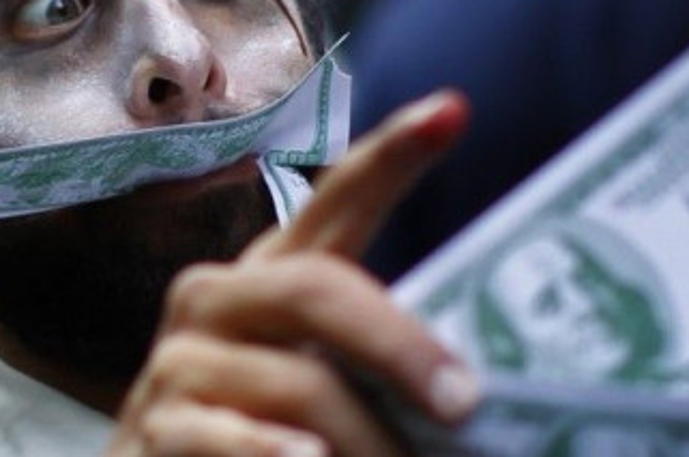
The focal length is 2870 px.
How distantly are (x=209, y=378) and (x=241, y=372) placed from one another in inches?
0.9

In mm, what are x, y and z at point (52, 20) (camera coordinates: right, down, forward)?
(-250, -178, 2451)

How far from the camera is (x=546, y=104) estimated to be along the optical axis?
4.56 m

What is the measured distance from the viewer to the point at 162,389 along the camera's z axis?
1.70m

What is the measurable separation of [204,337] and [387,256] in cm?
294

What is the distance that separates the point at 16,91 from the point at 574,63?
221 centimetres

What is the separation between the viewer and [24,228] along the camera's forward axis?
2400mm

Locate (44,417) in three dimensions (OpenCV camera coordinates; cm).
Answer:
(-26, 16, 246)

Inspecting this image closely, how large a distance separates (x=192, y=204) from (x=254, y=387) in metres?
0.66

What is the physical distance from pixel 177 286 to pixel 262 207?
25.1 inches

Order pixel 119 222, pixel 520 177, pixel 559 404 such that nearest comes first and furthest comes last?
pixel 559 404, pixel 119 222, pixel 520 177

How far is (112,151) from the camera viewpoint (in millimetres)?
2213

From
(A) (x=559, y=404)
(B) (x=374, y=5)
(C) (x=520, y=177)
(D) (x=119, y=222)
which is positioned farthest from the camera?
(B) (x=374, y=5)

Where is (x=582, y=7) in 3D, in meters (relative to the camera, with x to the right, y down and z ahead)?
(0.38, -0.35, 4.62)

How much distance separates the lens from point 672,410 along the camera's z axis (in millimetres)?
1585

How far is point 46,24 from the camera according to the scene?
245cm

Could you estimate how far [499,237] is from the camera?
1.70 meters

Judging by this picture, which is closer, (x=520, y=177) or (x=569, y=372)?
(x=569, y=372)

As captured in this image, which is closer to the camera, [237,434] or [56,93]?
[237,434]

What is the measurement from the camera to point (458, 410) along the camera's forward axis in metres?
1.60

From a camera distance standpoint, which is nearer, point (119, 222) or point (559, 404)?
point (559, 404)

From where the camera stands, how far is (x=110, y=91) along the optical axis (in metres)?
2.39

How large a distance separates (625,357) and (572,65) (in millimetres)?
2887
